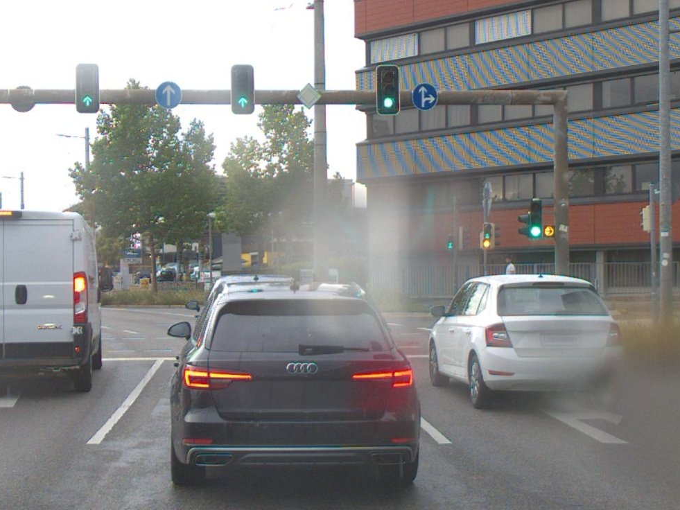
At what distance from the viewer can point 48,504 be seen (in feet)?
23.9

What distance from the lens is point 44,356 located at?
44.3ft

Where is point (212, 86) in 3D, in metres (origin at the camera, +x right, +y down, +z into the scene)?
(-2.86, -3.59, 25.06)

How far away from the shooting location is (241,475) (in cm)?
722

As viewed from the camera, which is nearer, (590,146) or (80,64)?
(80,64)

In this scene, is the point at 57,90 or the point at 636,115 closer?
the point at 57,90

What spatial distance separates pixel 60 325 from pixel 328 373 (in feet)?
23.2

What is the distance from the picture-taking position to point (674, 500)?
7607mm

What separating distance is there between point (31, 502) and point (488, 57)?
176 feet

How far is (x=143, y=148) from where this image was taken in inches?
2181

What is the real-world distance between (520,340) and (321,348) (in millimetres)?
5272

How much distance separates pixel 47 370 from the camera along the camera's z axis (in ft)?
46.5

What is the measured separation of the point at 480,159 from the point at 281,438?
52691 millimetres

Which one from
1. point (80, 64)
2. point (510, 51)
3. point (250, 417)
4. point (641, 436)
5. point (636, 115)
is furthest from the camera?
point (510, 51)

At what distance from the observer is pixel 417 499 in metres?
7.29

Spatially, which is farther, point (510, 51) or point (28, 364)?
point (510, 51)

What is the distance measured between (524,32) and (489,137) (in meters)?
5.37

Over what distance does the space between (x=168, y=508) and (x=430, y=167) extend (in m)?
54.7

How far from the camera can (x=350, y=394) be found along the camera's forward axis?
283 inches

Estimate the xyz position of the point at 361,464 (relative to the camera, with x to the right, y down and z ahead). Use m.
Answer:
(0.14, 1.30, 7.29)

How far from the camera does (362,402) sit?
7.38m

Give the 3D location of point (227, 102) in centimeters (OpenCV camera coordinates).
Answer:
(-255, -328, 2515)

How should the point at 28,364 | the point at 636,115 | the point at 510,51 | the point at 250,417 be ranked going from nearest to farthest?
the point at 250,417, the point at 28,364, the point at 636,115, the point at 510,51
